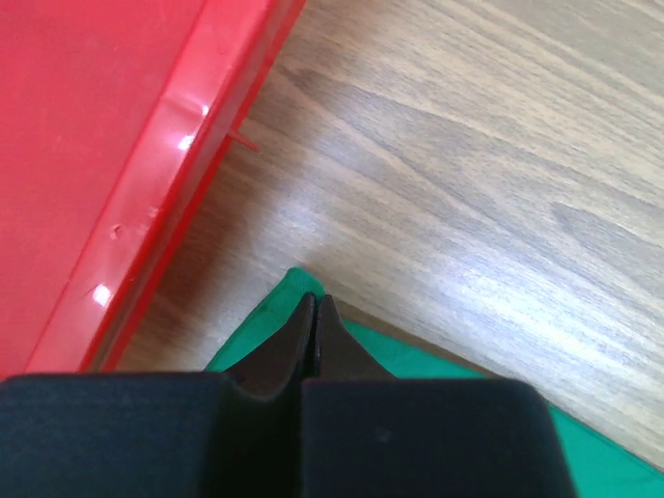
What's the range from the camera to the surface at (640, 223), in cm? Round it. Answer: Approx. 16 cm
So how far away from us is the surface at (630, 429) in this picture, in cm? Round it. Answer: Approx. 17 cm
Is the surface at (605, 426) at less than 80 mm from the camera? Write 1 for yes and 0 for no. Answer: 0
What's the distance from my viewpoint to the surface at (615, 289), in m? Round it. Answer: Approx. 0.17 m
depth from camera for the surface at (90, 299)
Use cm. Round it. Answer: Approx. 9 cm
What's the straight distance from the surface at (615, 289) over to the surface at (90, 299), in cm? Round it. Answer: Approx. 19 cm
